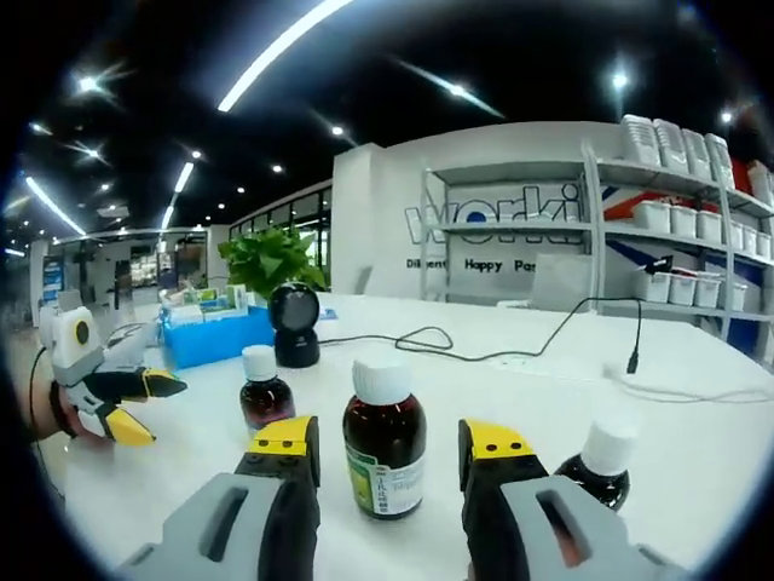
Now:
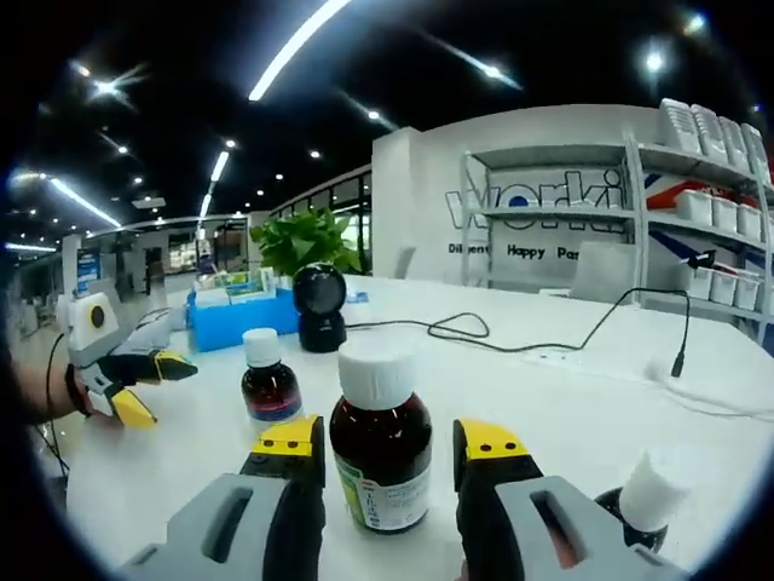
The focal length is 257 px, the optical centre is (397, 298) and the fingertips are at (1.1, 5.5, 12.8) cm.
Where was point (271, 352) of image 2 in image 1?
[269, 367]
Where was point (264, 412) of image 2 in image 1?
[265, 422]
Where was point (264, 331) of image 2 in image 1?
[260, 347]
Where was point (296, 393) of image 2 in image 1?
[292, 404]
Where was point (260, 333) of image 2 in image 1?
[258, 349]
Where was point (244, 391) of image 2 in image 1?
[244, 404]
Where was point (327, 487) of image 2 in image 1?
[321, 486]
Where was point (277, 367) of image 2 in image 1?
[274, 381]
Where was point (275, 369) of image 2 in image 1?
[272, 383]
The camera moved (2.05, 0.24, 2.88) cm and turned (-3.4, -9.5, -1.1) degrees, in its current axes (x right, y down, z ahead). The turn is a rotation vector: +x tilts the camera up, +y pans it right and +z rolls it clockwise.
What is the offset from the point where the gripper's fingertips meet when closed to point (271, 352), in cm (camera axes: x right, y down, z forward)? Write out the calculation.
Match in image 1: (269, 367)
Lens distortion: significant, but it mostly cancels in the depth
With the camera's turn undone = (269, 367) rotated by (3.4, 9.5, 1.1) degrees = (319, 345)
Disparity in x = 319 - 271 = 48 px
Pixels from centre = 319 - 397 = -78 px
Depth = (focal length · move right - pixels from centre · move ahead) / disparity = (257 · 2.05 - (-78) · 2.88) / 48 = (526.85 - (-224.64)) / 48 = 751.49 / 48 = 15.7 cm
Right of the camera ≈ -8.6 cm
Down from the camera ≈ 3.7 cm
From the fingertips = (right, down, depth) - fingertips = (-8.6, 3.7, 15.7) - (1.1, 5.5, 12.8) = (-9.7, -1.8, 2.9) cm
Would the fingertips close on that exact spot? no
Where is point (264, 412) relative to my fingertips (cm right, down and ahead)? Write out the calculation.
Match in image 1: (265, 422)
Lens distortion: significant, but it mostly cancels in the depth
With the camera's turn undone = (265, 422) rotated by (3.4, 9.5, 1.1) degrees = (316, 394)
Disparity in x = 316 - 264 = 52 px
Pixels from centre = 316 - 397 = -81 px
Depth = (focal length · move right - pixels from centre · move ahead) / disparity = (257 · 2.05 - (-81) · 2.88) / 52 = (526.85 - (-233.28)) / 52 = 760.13 / 52 = 14.6 cm
Right of the camera ≈ -9.1 cm
Down from the camera ≈ 7.8 cm
From the fingertips = (right, down, depth) - fingertips = (-9.1, 7.8, 14.6) - (1.1, 5.5, 12.8) = (-10.2, 2.3, 1.8) cm
Would the fingertips close on that exact spot? no
